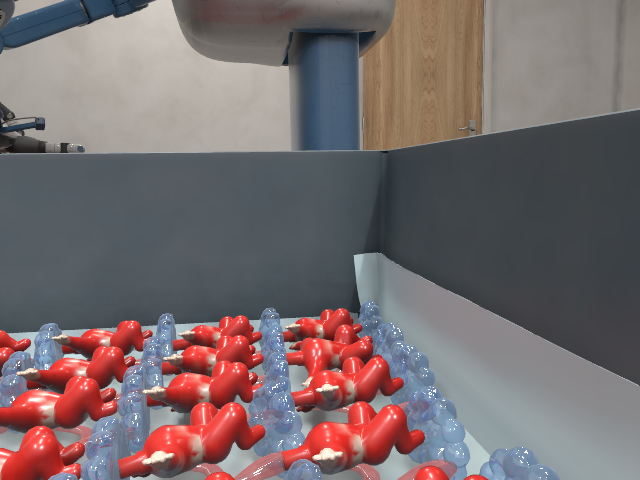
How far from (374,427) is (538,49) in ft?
12.68

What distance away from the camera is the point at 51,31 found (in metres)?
1.50

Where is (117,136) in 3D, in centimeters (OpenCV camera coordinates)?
(-117.5, -60.0, 317.3)

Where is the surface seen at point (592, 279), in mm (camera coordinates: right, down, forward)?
(69, 10, 138)

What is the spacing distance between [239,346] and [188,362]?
2.4 cm

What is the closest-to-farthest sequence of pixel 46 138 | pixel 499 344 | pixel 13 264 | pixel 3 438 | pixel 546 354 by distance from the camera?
pixel 546 354, pixel 499 344, pixel 3 438, pixel 13 264, pixel 46 138

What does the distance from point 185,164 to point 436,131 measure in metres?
3.35

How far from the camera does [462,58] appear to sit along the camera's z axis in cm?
345.6

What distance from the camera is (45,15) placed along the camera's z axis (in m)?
1.49

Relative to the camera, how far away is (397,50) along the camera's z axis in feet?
11.10

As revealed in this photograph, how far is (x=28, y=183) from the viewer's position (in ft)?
0.95

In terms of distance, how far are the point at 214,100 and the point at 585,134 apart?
3271mm

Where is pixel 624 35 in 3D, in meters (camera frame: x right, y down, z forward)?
(1.986, -1.334, 3.566)

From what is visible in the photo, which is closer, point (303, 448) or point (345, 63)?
point (303, 448)

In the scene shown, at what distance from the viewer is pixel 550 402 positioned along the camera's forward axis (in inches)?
5.96

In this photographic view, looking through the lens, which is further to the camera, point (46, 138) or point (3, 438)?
point (46, 138)

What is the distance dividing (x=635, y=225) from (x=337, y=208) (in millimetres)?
204

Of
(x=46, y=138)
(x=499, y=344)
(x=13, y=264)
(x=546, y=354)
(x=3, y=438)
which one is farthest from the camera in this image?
(x=46, y=138)

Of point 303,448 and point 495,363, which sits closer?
point 303,448

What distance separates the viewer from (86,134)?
3.14 metres

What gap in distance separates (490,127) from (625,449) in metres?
3.63

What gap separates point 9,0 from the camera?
72.1 cm

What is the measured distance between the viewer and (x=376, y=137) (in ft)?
11.23
